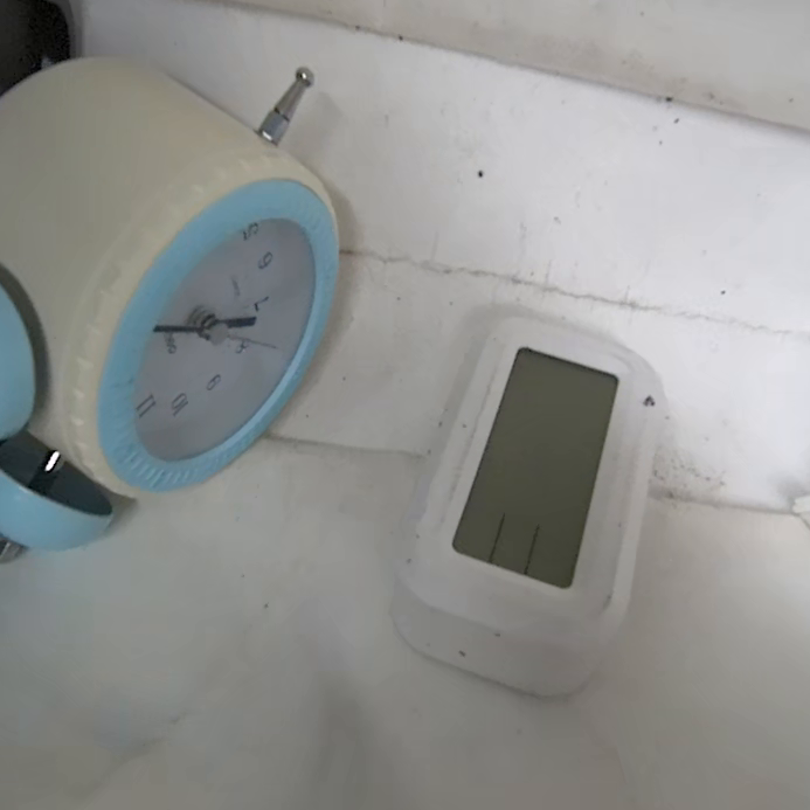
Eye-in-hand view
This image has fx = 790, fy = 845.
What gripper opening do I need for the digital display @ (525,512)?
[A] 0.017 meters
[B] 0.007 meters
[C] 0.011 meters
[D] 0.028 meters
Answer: [D] 0.028 meters
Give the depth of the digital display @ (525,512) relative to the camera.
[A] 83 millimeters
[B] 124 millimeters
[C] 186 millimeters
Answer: [C] 186 millimeters
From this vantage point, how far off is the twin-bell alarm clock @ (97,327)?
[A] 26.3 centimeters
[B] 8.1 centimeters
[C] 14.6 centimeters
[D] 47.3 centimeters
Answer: [C] 14.6 centimeters
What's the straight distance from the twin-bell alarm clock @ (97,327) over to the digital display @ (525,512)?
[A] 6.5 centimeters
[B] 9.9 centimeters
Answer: [B] 9.9 centimeters
